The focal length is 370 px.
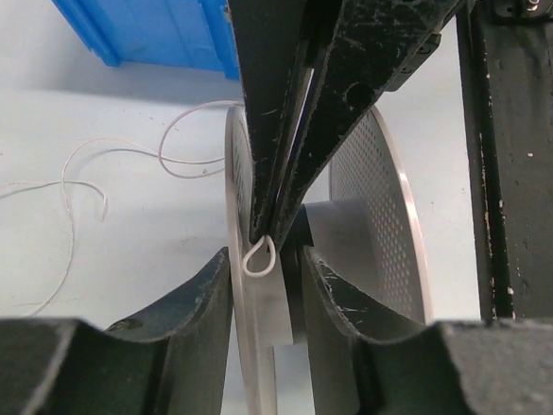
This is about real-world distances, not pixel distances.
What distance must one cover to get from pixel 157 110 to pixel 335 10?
0.327 meters

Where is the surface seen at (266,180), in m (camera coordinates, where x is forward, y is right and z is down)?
(0.133, -0.004, -0.010)

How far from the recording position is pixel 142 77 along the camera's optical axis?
398mm

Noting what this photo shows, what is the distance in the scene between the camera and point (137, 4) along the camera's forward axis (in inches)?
12.38

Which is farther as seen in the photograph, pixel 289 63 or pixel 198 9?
pixel 198 9

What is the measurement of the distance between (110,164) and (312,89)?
31.3 centimetres

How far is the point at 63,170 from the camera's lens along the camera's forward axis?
366mm

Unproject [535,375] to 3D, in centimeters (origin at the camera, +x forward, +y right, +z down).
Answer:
(3.2, 2.2, 1.5)

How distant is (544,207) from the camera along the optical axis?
32.5 centimetres

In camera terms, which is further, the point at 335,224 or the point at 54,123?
the point at 54,123

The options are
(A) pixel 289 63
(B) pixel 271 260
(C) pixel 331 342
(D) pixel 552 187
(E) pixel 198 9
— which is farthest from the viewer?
(D) pixel 552 187

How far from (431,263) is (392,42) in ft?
0.880

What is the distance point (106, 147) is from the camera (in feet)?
1.224

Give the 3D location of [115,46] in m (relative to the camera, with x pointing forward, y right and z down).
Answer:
(0.379, -0.166, -0.166)

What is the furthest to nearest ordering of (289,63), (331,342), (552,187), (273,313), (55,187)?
(55,187), (552,187), (273,313), (289,63), (331,342)

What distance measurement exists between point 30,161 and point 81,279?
142 mm

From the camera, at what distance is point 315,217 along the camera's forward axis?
0.642ft

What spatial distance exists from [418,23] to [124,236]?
12.56 inches

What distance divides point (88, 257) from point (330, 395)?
314 mm

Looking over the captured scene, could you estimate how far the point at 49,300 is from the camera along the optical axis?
1.070 feet

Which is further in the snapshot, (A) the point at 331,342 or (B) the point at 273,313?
(B) the point at 273,313

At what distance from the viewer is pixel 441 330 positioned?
3.7 cm

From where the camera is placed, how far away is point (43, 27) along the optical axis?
0.428m
